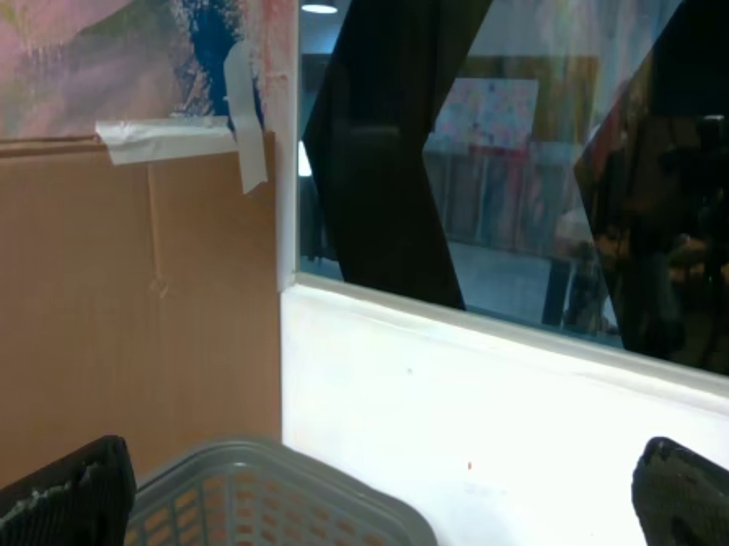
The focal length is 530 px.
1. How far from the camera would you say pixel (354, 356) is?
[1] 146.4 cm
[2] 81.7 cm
[2]
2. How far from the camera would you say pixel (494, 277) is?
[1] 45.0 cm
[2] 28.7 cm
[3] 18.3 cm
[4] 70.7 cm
[4]
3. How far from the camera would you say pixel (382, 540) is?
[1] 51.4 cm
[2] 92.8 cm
[1]
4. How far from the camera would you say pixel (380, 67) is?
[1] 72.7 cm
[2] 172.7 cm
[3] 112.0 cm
[1]
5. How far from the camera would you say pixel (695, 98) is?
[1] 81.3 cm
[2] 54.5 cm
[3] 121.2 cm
[2]
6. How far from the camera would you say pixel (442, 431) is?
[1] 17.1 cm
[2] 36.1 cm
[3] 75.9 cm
[3]
